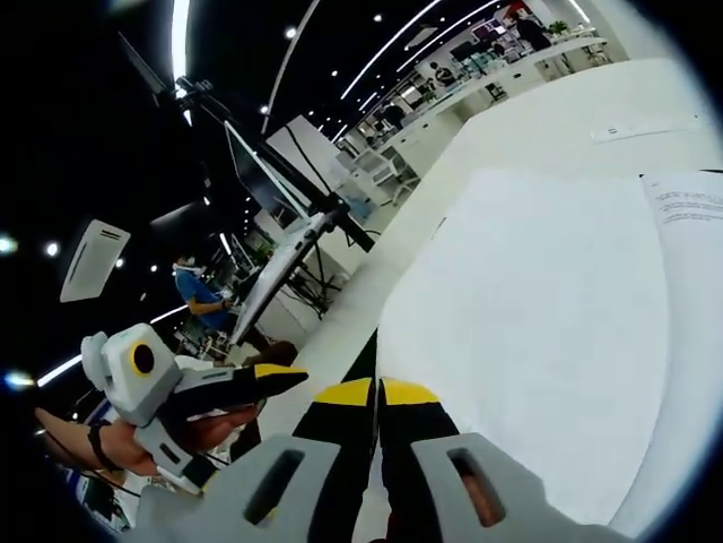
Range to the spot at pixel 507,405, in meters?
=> roughly 0.117 m
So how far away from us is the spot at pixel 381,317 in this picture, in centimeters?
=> roughly 30.0 cm
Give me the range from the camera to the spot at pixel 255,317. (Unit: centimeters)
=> roughly 34.3 cm
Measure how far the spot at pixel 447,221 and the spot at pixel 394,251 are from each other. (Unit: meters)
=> roughly 0.110 m
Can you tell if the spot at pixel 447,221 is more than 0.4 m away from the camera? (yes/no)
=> no
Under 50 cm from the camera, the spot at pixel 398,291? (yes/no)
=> yes
